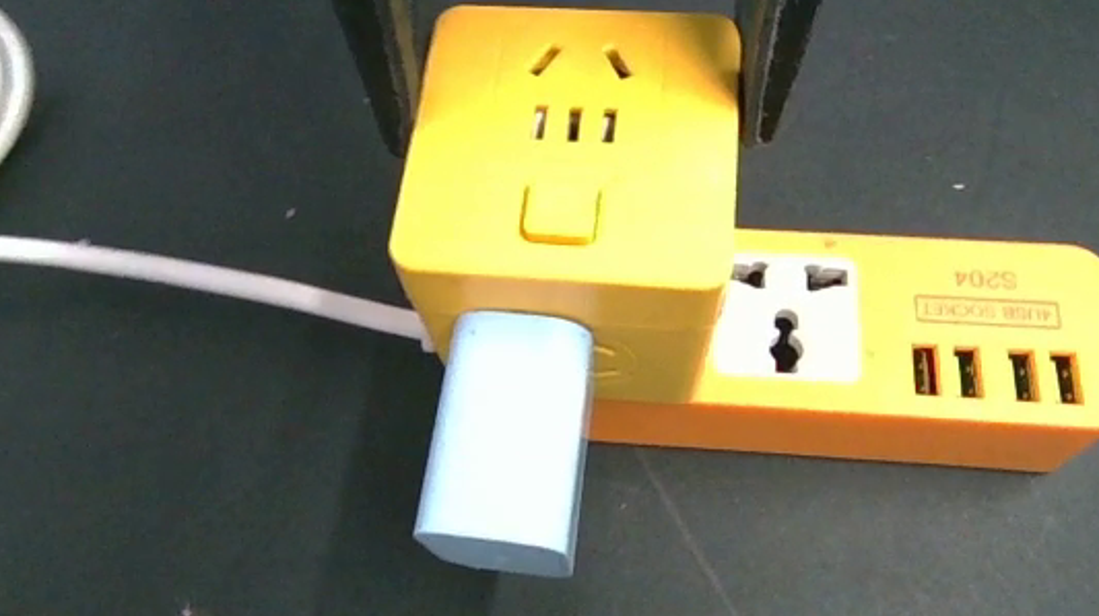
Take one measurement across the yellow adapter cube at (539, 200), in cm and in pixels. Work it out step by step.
True size ≈ 5.7 cm
Opposite edges: (401, 194), (732, 210)
Size in the image = √((732 − 401)² + (210 − 194)²) = 331 px
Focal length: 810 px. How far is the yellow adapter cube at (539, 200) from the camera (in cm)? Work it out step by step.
Depth = focal length × true size ÷ size in the image = 810 × 5.7 ÷ 331 = 13.9 cm
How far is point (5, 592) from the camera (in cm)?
21.4
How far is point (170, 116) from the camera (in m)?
0.27
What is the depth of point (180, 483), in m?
0.22
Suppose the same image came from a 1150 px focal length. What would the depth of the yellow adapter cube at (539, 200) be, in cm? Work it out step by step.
Depth = focal length × true size ÷ size in the image = 1150 × 5.7 ÷ 331 = 19.8 cm
